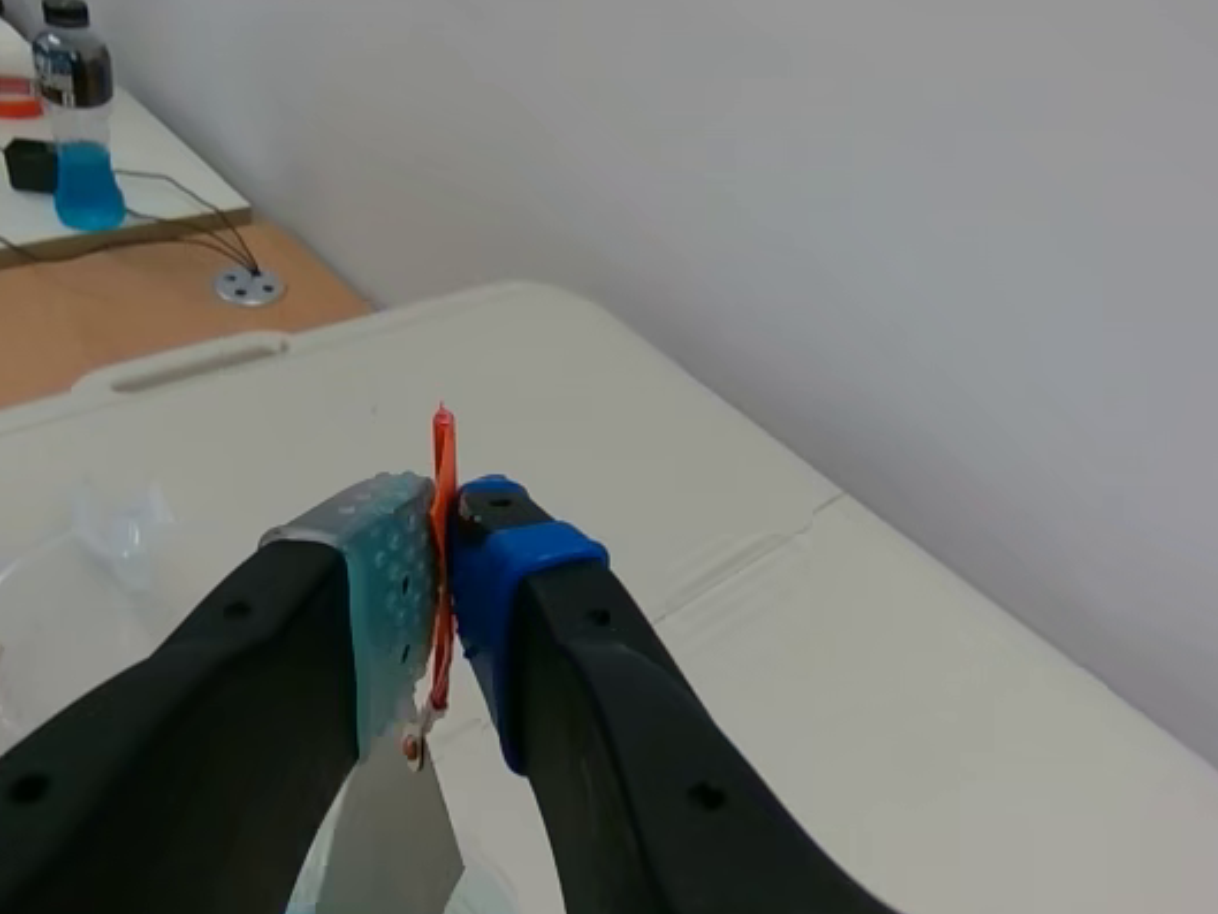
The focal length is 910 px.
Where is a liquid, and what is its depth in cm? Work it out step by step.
Location: (90, 199)
Endpoints: (90, 143), (90, 231)
Size in pixels = 231 - 143 = 88 px
True size ≈ 9.2 cm
Depth = focal length · true size / size in pixels = 910 · 9.2 / 88 = 95.1 cm
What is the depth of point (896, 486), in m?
0.608
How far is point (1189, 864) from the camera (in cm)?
39.9
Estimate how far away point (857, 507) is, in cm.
53.9
